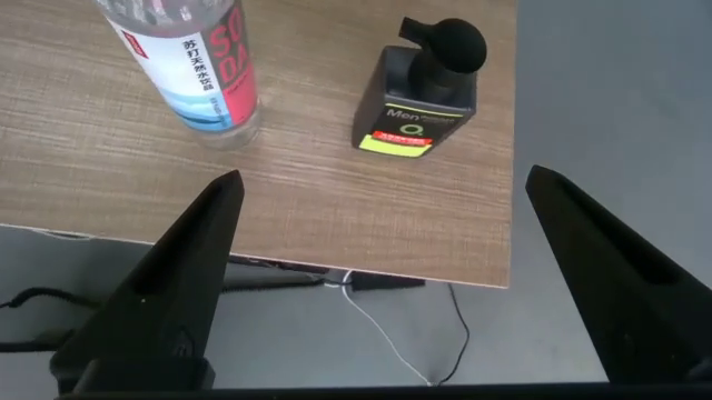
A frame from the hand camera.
Query: Is the surface at <165, 166> in excess of 50 cm from the lens?
Result: No.
Query: i need the depth for the surface at <23, 215>
Roughly is fine.
Result: Around 25 cm.
Query: camera to the surface at <324, 213> distance pls
Roughly is fine.
Result: Around 29 cm.
